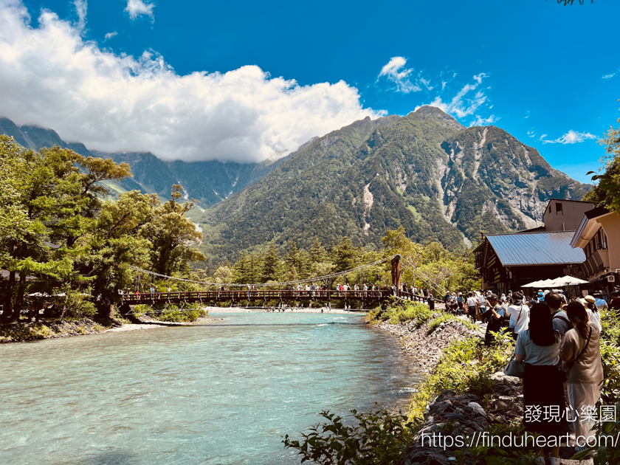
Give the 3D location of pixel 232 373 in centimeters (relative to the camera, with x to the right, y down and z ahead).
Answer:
(-291, 526, 1421)

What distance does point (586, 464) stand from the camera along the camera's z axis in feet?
14.0

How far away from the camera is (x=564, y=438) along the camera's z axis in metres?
4.56

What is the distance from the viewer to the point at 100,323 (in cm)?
3019

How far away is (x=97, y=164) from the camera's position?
101 feet

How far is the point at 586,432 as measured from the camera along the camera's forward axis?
4.52m

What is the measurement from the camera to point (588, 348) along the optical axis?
4.46 metres

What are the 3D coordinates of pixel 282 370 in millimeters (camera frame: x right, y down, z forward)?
(-1058, 5291, 14516)

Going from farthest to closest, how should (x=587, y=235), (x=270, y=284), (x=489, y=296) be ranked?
(x=270, y=284) → (x=587, y=235) → (x=489, y=296)

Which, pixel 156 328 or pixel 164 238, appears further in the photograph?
pixel 164 238

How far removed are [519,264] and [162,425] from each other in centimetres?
2471

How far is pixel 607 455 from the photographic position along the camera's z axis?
1952mm

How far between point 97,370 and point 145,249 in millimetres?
17538

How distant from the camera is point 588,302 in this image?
7078 mm

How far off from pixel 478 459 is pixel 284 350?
671 inches

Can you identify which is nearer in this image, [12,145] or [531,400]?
[531,400]

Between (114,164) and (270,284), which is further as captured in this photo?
(270,284)

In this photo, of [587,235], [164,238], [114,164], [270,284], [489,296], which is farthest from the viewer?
[270,284]

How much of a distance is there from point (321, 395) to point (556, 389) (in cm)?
763

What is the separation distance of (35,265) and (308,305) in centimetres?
4651

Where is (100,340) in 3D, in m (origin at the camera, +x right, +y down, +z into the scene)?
(-13.44, 6.92, 24.30)

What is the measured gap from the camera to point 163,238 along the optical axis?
40750 millimetres

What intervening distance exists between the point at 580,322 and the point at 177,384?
11826 millimetres
